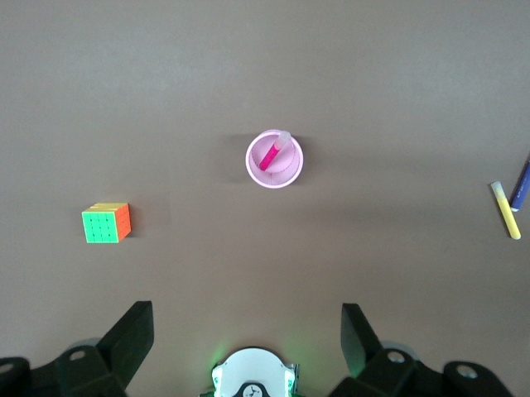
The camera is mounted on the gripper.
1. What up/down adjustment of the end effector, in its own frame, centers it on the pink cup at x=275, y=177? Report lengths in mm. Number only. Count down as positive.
-70
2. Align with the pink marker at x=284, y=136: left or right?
right
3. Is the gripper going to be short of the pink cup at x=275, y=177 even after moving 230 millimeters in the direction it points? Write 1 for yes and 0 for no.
1
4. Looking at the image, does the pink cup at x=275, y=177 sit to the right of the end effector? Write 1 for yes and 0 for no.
1
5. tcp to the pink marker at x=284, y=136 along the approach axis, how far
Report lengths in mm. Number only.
337
